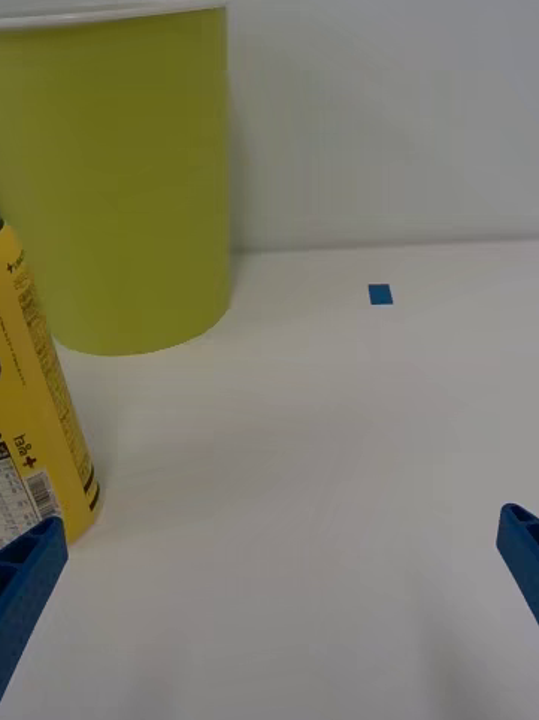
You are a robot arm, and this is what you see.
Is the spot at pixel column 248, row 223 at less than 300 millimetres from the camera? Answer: No
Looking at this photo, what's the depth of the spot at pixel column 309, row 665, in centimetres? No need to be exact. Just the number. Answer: 24
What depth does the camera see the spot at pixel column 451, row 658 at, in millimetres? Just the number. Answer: 240
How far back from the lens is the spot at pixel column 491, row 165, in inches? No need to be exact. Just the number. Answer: 22
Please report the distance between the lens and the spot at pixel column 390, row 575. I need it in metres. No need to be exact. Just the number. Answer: 0.28
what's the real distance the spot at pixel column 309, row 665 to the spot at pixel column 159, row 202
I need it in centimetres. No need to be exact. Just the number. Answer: 29
